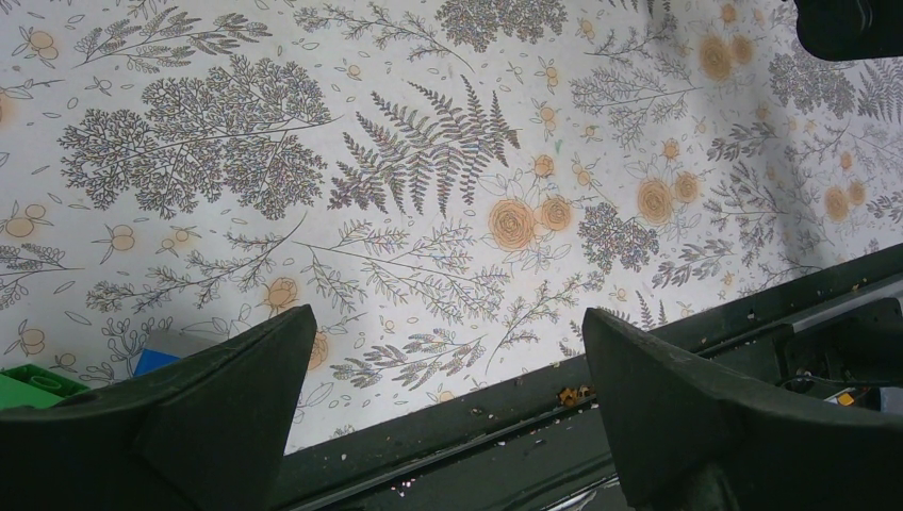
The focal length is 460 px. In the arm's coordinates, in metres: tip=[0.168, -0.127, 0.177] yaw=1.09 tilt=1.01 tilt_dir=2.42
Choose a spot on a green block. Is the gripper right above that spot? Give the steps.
Green block: pixel (32, 388)
Going straight down, the gripper lands at: (359, 310)
Error right in the picture ~ -0.162 m
Error up in the picture ~ -0.037 m
Picture right, in the arm's axes = (cos(yaw), sin(yaw)) = (cos(1.09), sin(1.09)) = (0.462, 0.887)
Picture up, in the arm's axes = (-sin(yaw), cos(yaw)) = (-0.887, 0.462)
Move = error right * picture right + error up * picture up = -0.162 * (0.462, 0.887) + (-0.037) * (-0.887, 0.462) = (-0.042, -0.161) m
Target = tip + move = (0.168, -0.127) + (-0.042, -0.161) = (0.126, -0.288) m
Length of the move = sqrt((-0.042)**2 + (-0.161)**2) = 0.166 m
Lined up (within 0.02 m)? 0.166 >= 0.02, so no
